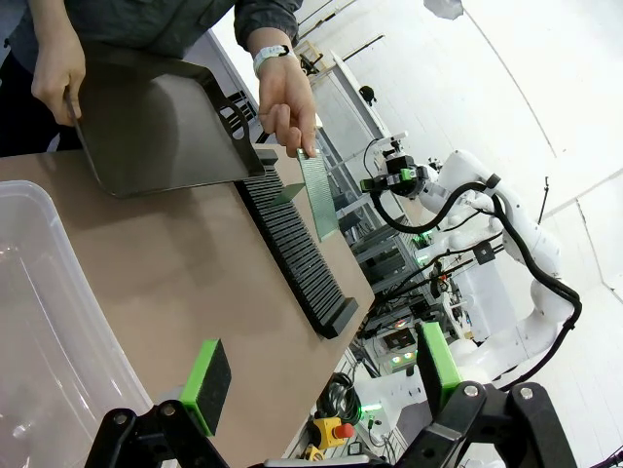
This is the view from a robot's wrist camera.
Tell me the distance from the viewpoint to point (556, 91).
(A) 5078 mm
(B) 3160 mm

B

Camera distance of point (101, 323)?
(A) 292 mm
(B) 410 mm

A

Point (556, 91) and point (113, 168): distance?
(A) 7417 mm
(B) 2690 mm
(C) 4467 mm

C

